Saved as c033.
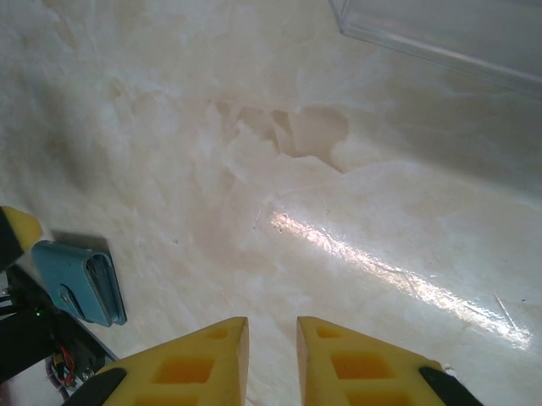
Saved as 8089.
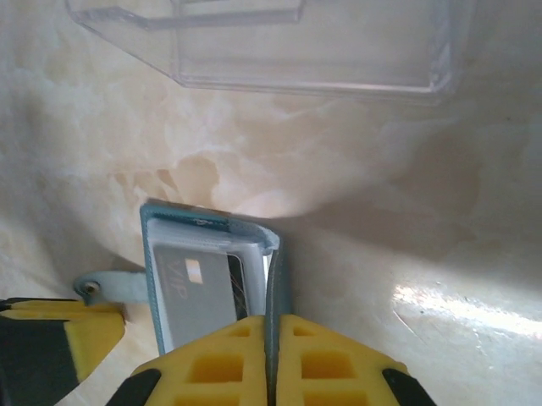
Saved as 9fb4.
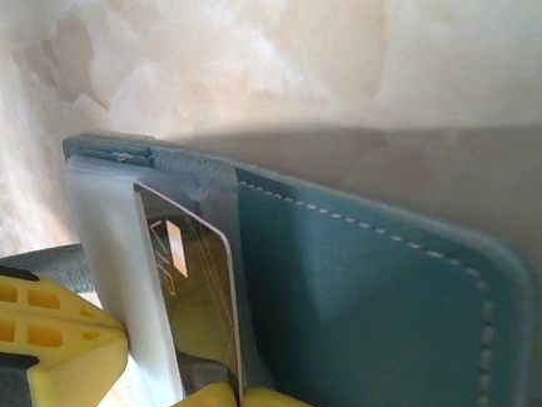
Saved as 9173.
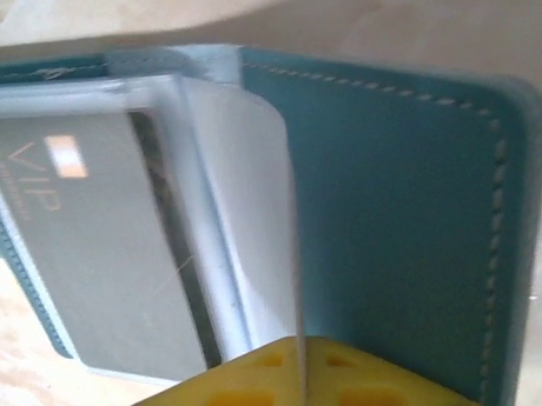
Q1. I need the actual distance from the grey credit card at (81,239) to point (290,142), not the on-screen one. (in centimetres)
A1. 7.0

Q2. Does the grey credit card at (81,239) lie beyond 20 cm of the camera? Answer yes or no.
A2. No

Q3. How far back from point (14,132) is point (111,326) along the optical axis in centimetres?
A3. 2.7

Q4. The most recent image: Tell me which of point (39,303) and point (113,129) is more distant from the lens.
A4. point (39,303)

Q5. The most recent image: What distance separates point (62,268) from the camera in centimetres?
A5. 13.8

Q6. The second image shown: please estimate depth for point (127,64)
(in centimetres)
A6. 15.7

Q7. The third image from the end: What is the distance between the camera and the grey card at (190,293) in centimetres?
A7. 16.0

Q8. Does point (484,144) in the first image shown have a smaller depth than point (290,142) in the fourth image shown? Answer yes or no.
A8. No

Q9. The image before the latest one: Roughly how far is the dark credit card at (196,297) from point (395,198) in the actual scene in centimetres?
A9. 5.1

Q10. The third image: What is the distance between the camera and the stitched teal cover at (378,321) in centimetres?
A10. 7.7

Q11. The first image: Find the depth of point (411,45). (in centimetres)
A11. 12.4

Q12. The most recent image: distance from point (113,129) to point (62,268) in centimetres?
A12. 5.1

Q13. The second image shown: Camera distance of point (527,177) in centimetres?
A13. 8.8

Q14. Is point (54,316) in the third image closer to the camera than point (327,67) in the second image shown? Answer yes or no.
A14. No

